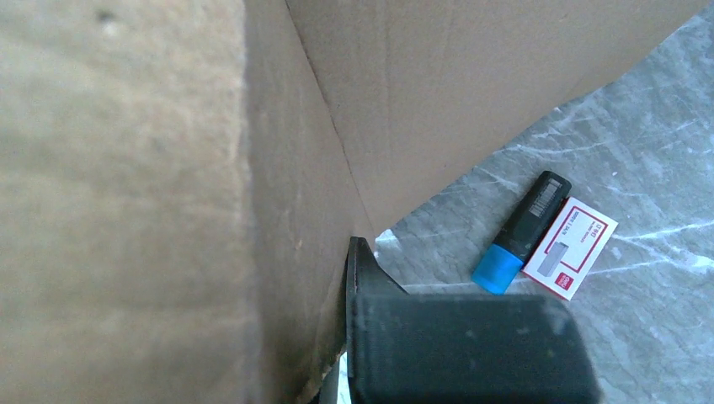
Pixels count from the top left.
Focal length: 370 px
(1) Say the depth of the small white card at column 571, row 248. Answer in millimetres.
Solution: roughly 265 millimetres
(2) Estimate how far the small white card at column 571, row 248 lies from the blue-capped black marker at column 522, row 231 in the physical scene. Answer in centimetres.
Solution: roughly 3.5 centimetres
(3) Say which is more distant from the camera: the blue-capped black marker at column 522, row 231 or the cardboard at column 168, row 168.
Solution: the blue-capped black marker
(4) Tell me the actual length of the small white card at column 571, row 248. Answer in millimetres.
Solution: roughly 68 millimetres
